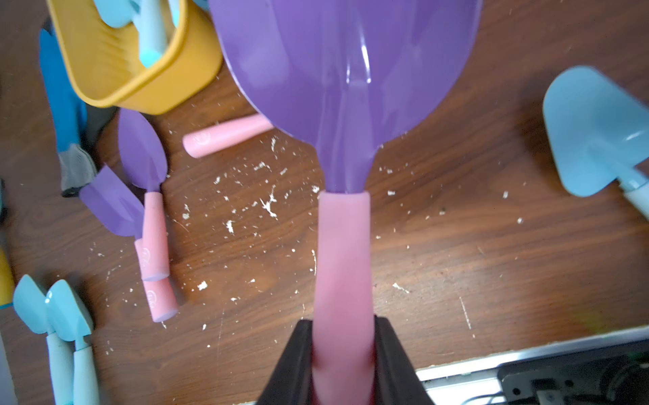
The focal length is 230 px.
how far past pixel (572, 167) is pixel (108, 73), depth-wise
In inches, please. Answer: 3.5
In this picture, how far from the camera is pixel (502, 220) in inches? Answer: 8.3
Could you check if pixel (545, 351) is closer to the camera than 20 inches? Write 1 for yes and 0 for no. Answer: 1
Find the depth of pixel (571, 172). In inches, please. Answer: 7.5
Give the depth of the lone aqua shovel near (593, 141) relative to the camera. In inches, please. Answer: 7.5
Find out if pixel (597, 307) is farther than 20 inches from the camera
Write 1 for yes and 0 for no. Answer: 0
